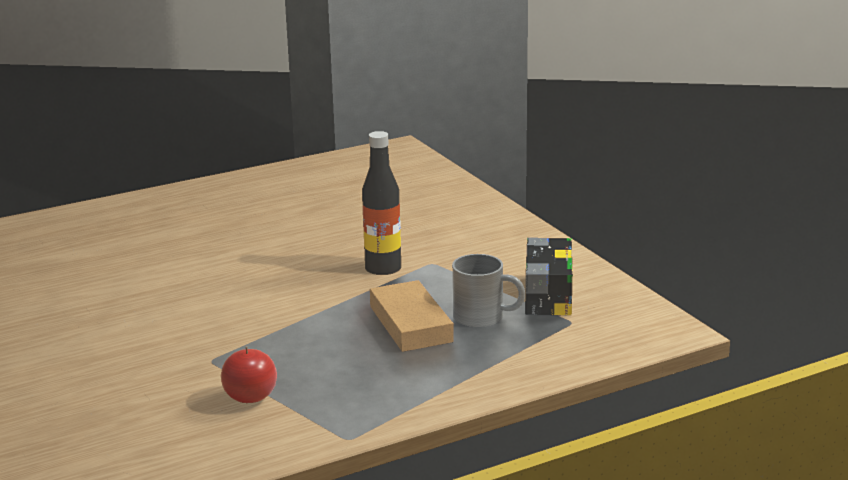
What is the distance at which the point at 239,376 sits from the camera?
185.2 cm

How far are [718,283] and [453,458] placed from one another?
109.7cm

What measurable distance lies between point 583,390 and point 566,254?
0.286 m

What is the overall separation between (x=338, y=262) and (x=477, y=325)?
323 millimetres

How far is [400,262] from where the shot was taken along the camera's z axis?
226.2 centimetres

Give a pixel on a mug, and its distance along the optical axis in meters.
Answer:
(481, 290), 2.054 meters

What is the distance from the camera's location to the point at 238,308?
2.151 meters

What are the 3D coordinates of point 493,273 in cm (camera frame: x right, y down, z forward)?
(10.3, 4.9, 205.0)

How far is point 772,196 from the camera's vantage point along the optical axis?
4.263 m

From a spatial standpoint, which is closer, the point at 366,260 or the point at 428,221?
the point at 366,260

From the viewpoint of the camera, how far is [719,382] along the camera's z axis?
3.253 meters

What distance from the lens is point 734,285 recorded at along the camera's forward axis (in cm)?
371.3

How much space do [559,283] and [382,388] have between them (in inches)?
13.32

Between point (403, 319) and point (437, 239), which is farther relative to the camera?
point (437, 239)

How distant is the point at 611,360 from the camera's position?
6.493ft

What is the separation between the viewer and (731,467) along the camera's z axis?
1.631 meters

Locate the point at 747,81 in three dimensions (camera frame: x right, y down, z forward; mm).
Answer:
(1223, -599, 5246)

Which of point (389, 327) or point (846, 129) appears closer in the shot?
point (389, 327)
